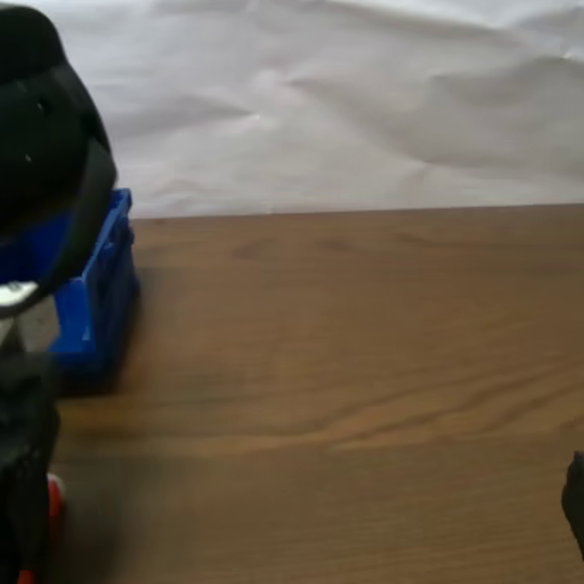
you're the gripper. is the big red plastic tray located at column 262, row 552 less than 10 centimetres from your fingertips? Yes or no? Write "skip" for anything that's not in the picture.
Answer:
skip
Give a pixel on the tray, and its distance along the optical axis in centimeters. Write "skip" for anything that's not in the picture.
Answer:
column 101, row 294, 36.6 centimetres
